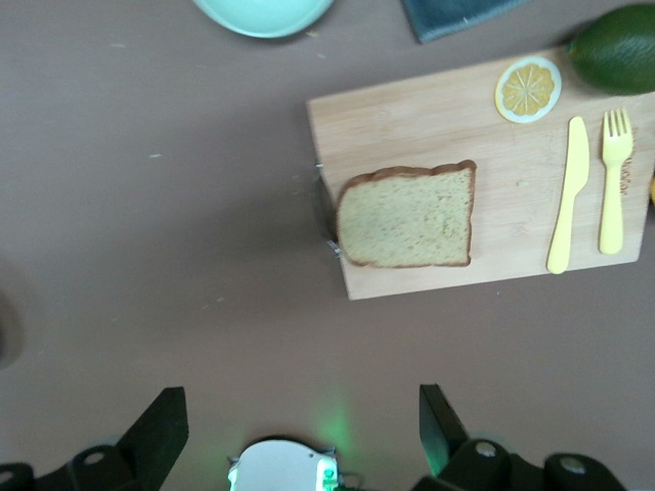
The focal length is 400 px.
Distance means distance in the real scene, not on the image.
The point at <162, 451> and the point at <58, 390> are 62.9 centimetres apart.
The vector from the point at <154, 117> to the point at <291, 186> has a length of 15.8 centimetres.
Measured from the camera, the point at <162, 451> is 12.7 centimetres away.
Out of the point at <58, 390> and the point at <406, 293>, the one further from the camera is the point at <58, 390>.
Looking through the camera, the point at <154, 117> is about 40.7 centimetres away.
